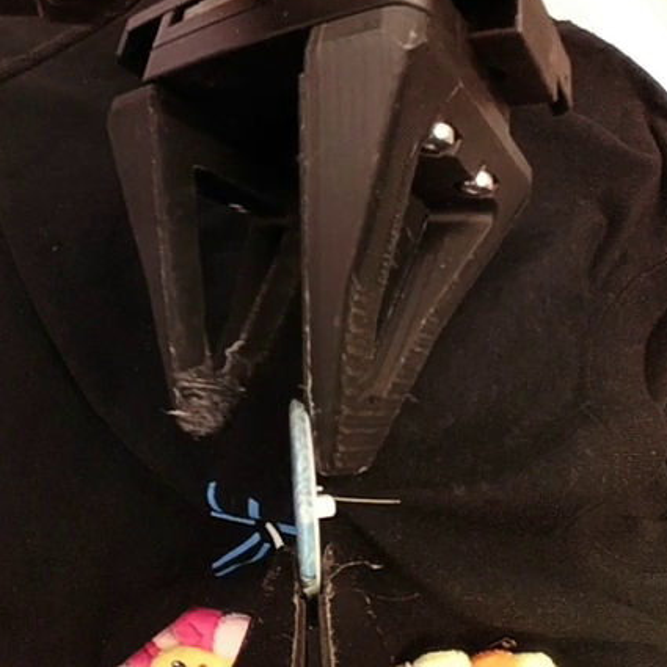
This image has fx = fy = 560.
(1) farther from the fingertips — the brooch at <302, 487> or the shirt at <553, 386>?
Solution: shirt
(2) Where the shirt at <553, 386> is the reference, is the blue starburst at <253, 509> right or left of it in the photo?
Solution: left
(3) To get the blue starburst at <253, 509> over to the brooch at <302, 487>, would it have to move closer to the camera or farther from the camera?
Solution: closer
